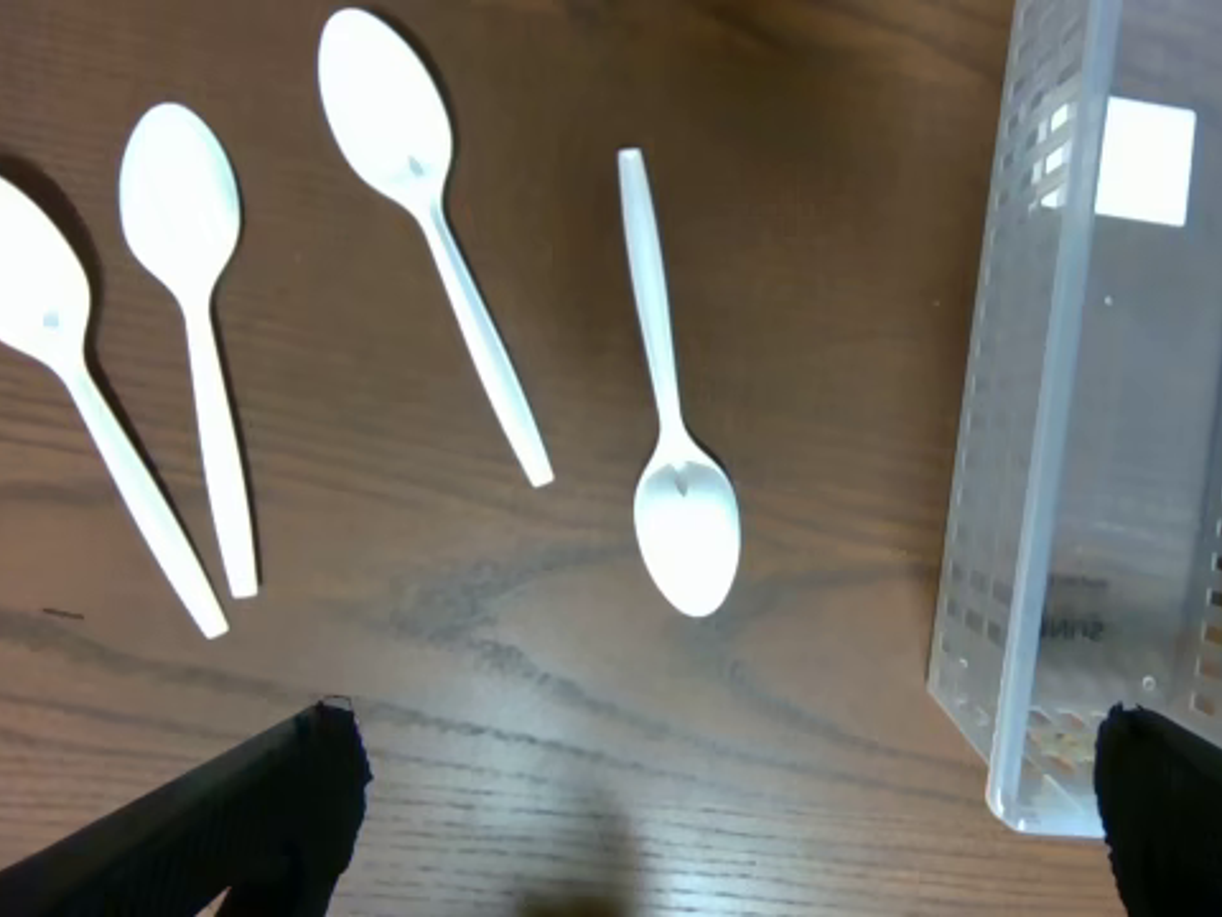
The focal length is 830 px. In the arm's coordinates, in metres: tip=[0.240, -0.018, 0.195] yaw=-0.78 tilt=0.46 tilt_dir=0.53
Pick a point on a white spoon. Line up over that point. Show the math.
White spoon: pixel (691, 538)
Where the gripper would land: (643, 546)
Error right in the image ~ 0.017 m
Error up in the image ~ 0.003 m
Image right, in the arm's axes = (cos(yaw), sin(yaw)) = (cos(-0.78), sin(-0.78)) = (0.711, -0.703)
Image up, in the arm's axes = (-sin(yaw), cos(yaw)) = (0.703, 0.711)
Move = error right * image right + error up * image up = 0.017 * (0.711, -0.703) + 0.003 * (0.703, 0.711) = (0.014, -0.010) m
New position = tip + move = (0.240, -0.018) + (0.014, -0.010) = (0.254, -0.028) m
Distance to move = sqrt(0.014**2 + (-0.010)**2) = 0.017 m
Lined up before the move (within 0.02 m)? 0.017 < 0.02, so yes
